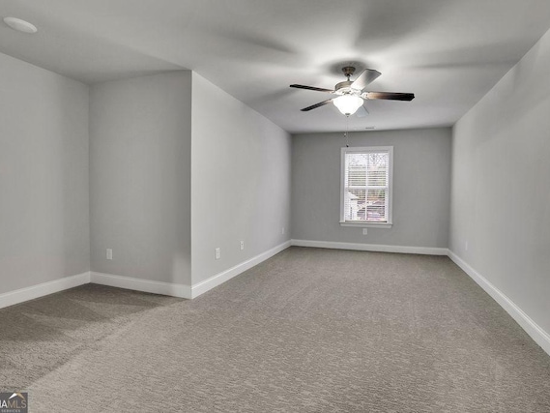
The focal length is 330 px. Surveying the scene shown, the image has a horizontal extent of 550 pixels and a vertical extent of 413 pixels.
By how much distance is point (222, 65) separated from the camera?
3.26 m

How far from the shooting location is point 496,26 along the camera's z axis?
2417mm

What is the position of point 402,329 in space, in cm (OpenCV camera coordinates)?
(107, 103, 276)

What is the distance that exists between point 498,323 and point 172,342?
2.77m

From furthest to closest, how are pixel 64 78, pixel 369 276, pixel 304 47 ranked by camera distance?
pixel 369 276 → pixel 64 78 → pixel 304 47

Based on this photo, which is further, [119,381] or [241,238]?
[241,238]

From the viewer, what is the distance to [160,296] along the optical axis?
3.55 m

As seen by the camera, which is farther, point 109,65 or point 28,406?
point 109,65

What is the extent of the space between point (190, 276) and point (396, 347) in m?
2.12

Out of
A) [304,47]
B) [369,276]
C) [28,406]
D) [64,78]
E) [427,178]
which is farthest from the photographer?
[427,178]

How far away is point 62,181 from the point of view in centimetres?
367

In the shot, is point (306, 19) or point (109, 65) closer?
point (306, 19)

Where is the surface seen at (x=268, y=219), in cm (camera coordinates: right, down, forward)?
(-12, 22, 571)

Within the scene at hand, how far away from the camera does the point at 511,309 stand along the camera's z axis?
306cm

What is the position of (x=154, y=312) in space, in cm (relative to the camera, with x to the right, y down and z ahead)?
(-112, 99, 306)

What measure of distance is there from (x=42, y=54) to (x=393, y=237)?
6014 millimetres

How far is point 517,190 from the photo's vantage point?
3.03 metres

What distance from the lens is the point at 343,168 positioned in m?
6.78

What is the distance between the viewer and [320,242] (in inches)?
273

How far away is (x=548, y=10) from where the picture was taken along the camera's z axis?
2.19m

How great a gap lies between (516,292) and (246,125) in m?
3.73

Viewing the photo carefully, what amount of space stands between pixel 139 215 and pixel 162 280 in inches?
30.5

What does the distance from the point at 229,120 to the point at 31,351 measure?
310 centimetres
